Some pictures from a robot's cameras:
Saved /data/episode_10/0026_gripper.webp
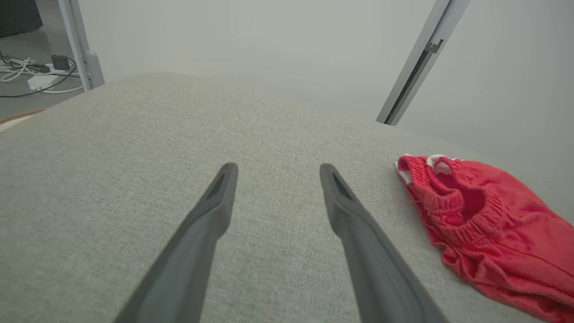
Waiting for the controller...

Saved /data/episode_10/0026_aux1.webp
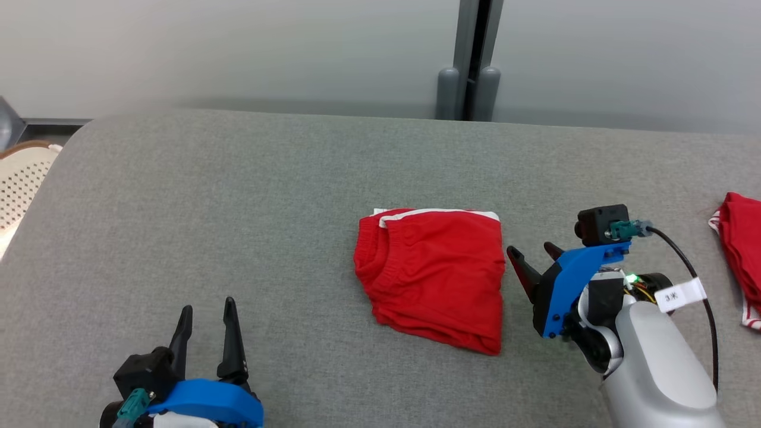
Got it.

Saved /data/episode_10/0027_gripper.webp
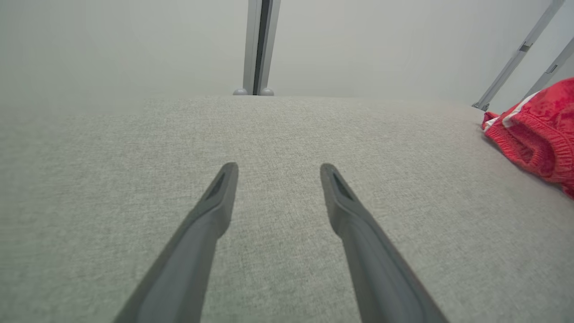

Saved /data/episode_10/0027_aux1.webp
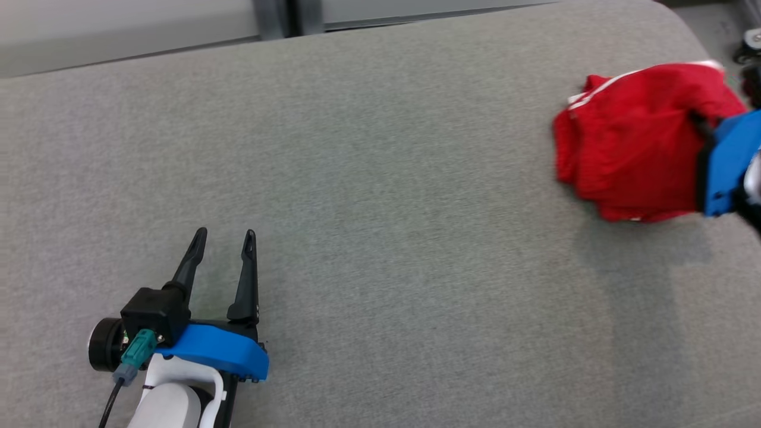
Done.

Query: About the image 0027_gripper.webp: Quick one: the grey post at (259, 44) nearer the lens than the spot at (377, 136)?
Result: No
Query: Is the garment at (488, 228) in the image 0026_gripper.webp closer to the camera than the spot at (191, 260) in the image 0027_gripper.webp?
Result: No
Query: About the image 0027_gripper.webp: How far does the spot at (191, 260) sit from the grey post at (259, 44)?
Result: 583 millimetres
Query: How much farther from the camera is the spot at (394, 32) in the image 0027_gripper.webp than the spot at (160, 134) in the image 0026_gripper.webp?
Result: 386 millimetres
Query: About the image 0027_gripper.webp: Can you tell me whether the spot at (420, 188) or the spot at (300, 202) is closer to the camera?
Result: The spot at (300, 202)
